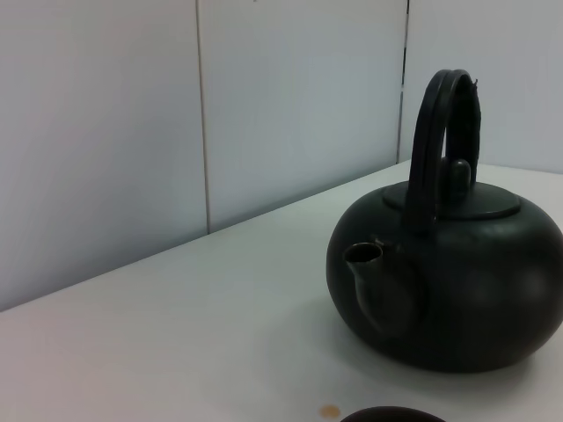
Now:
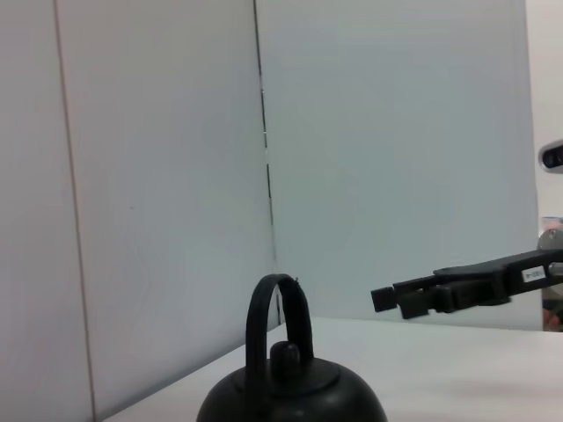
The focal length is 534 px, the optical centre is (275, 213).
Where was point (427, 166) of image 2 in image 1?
out of view
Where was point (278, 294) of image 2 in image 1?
[399, 131]
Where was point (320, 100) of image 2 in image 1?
out of view
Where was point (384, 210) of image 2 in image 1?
[551, 36]
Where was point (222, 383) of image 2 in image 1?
[366, 198]
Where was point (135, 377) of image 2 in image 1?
[249, 193]
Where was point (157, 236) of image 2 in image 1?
[280, 42]
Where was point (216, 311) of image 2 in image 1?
[334, 139]
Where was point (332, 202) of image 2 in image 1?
[485, 23]
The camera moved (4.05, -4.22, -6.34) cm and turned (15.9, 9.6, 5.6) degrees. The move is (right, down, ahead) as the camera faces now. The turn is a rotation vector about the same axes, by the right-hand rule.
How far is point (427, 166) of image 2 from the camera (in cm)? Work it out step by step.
Same point in image 1: out of view, so can't triangulate
Depth by eye ≈ 77.6 cm
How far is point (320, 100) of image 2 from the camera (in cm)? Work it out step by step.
Same point in image 1: out of view, so can't triangulate
Depth by eye ≈ 84.1 cm
